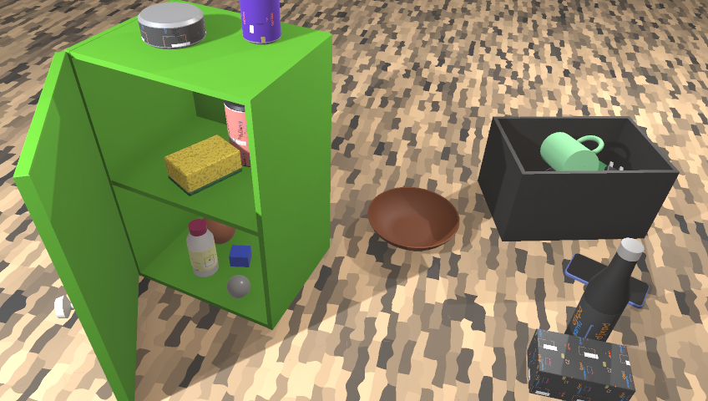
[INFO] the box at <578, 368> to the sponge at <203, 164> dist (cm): 63.1
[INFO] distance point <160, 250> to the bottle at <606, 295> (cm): 76.3
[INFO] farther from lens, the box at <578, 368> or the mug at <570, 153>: mug
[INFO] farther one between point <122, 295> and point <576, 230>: point <576, 230>
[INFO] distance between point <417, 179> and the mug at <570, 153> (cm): 34.0
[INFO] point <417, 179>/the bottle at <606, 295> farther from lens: point <417, 179>
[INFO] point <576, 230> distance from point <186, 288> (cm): 75.8
